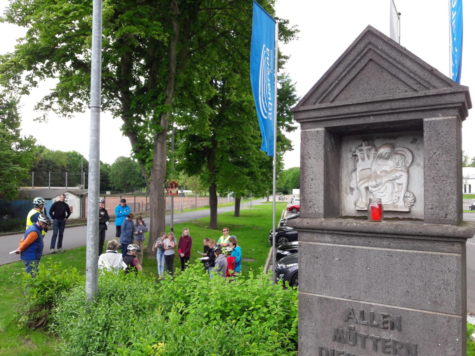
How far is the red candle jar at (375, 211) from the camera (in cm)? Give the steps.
Endpoints: (375, 197), (375, 221)
Physical span ≈ 25.7 cm
Span in pixels = 221 - 197 = 24 px
Focal length ≈ 360 px
Depth = focal length * physical span / span in pixels = 360 * 25.7 / 24 = 385.5 cm
